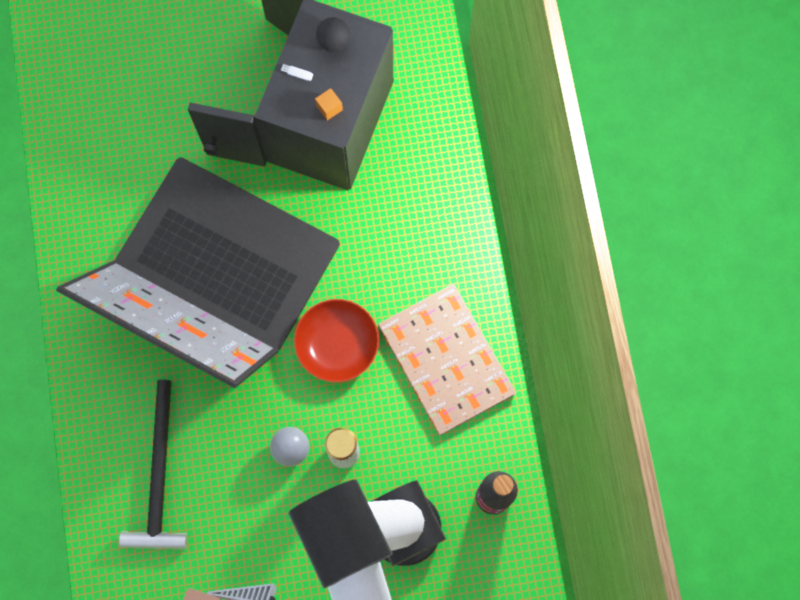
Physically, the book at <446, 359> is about 22 cm in length.
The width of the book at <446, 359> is 15 cm.
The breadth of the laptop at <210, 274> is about 33 cm.
